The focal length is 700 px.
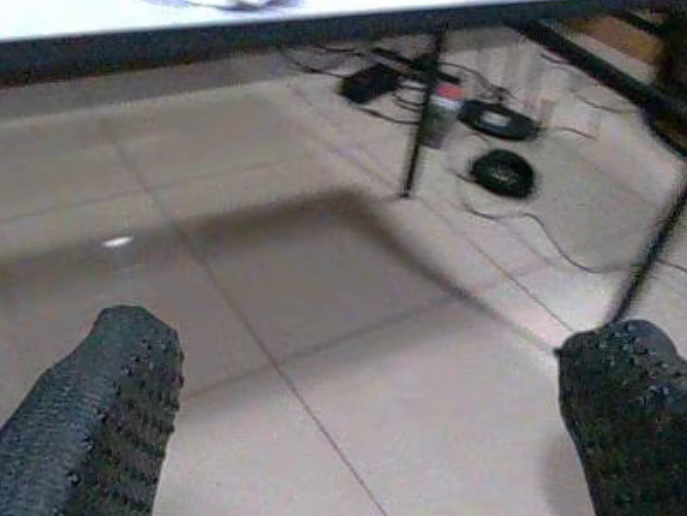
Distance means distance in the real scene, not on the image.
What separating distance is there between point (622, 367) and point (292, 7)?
0.39 metres

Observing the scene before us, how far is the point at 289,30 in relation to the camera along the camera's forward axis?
439 millimetres

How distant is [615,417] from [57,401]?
0.07 m

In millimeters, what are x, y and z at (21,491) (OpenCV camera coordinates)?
(-28, 20, 59)

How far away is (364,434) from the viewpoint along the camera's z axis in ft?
3.35

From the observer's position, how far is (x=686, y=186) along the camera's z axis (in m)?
0.94

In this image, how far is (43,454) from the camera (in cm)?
6.3

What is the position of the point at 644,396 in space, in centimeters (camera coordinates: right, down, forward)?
(3.5, 1.6, 8.0)

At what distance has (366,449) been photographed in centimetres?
100.2

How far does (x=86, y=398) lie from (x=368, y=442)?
976mm

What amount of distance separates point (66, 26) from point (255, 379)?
0.77m

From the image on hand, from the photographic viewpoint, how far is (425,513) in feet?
3.07

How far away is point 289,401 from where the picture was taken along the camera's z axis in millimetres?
1049

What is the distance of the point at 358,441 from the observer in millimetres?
1010

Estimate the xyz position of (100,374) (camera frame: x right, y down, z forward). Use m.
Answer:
(-0.027, 0.013, 0.076)

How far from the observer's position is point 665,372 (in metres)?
0.08
